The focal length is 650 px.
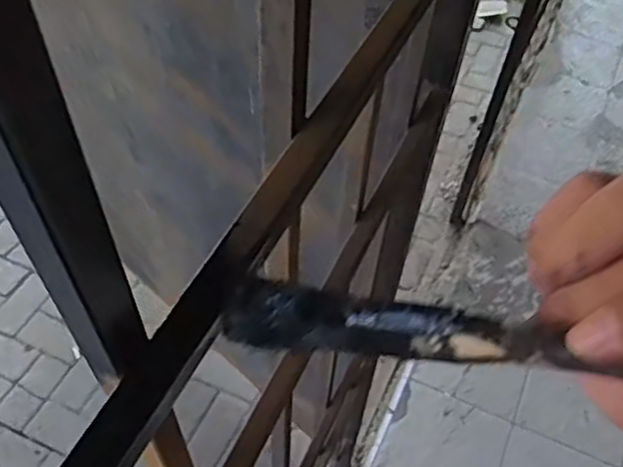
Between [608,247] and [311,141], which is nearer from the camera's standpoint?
[608,247]

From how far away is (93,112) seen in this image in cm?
133.5

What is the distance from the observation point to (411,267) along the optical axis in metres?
2.027

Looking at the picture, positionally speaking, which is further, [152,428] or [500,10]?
[500,10]

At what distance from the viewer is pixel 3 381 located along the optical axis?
184.5 centimetres

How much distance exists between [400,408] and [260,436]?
1.285 metres

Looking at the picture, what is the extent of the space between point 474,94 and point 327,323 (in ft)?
7.941

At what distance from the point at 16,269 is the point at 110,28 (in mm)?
1174

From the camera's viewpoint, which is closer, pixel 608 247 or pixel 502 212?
pixel 608 247

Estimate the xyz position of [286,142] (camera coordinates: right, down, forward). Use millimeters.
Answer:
(-10, -38, 272)

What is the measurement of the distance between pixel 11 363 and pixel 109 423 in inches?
73.04

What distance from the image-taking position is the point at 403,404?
5.335 ft

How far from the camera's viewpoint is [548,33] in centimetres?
238.1

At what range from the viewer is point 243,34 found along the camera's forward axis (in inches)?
32.13

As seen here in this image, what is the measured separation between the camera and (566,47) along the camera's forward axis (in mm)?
2397

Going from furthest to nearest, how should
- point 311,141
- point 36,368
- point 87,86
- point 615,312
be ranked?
point 36,368 > point 87,86 > point 311,141 > point 615,312

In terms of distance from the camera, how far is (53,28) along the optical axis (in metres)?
1.208

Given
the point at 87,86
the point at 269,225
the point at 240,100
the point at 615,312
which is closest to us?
the point at 615,312

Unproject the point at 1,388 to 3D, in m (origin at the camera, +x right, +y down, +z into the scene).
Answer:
(-0.807, 0.411, 1.832)

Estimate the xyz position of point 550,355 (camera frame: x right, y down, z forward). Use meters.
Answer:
(0.071, 0.036, 0.184)

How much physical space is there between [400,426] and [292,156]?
55.79 inches

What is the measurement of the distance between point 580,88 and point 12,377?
6.740ft

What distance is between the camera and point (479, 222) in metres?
1.926
